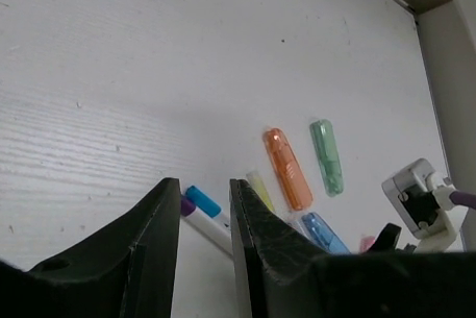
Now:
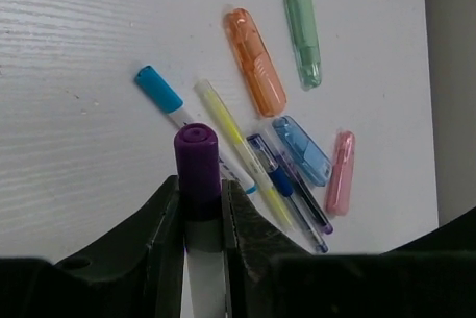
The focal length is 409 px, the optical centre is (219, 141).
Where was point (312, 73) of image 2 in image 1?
[335, 182]
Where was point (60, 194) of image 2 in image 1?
hidden
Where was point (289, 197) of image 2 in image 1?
hidden
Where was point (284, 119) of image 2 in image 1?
[312, 215]
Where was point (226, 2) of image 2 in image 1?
[265, 124]
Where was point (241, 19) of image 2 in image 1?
[276, 135]
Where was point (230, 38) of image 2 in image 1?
[268, 148]
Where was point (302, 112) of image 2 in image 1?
[328, 213]
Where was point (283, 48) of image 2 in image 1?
[310, 161]
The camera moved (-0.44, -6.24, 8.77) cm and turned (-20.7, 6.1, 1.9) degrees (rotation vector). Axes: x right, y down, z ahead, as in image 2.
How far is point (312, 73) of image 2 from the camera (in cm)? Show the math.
Match in image 1: (335, 182)
Lens distortion: small
With the camera's turn undone = (335, 182) rotated by (20.7, -6.1, -1.9) degrees = (290, 29)
Disparity in y = 29 − 73 = -44 px
Pixels from centre = 29 − 141 = -112 px
Depth = (focal length × move down − pixels from centre × move ahead) / disparity = (409 × (-6.24) − (-112) × 8.77) / (-44) = (-2552.16 − (-982.24)) / (-44) = -1569.92 / (-44) = 35.7 cm
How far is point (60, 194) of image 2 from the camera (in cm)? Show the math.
Match in image 1: hidden, so can't triangulate
Depth by eye ≈ 20.5 cm
